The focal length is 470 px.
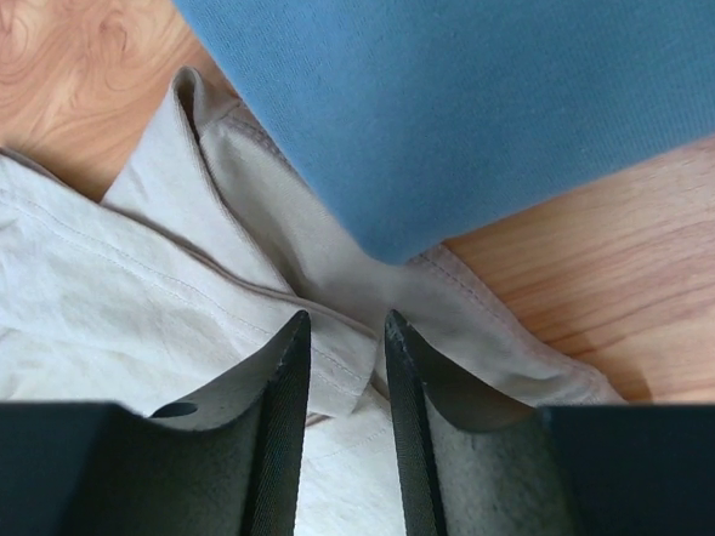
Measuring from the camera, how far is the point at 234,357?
0.167 m

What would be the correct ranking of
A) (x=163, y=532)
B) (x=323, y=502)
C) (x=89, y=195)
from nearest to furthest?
(x=163, y=532), (x=89, y=195), (x=323, y=502)

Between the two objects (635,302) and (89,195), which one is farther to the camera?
(89,195)

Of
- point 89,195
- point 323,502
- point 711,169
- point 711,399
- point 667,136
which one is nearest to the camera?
point 667,136

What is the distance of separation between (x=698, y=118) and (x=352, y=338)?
0.102 metres

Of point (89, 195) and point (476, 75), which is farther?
point (89, 195)

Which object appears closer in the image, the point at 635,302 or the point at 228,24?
the point at 228,24

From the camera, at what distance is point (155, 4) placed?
13.7 centimetres

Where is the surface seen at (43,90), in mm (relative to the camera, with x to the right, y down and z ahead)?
(-116, -66, 170)

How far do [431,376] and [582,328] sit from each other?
0.189 ft

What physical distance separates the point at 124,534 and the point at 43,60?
0.186 metres

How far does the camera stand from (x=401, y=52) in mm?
85

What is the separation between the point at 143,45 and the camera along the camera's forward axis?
0.145 m

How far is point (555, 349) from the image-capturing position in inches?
5.22

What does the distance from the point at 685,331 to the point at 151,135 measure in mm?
157

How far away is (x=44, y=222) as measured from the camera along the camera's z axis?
0.185 metres

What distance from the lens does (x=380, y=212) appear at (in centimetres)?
10.6

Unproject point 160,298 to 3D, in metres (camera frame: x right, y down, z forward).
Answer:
(-0.072, 0.011, 0.171)

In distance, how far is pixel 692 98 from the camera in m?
0.073

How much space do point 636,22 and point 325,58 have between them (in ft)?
0.173

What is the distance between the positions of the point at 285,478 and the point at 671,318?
3.97 inches

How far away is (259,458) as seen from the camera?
0.063m

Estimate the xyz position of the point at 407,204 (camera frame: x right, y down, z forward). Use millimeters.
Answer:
(11, -14, 102)
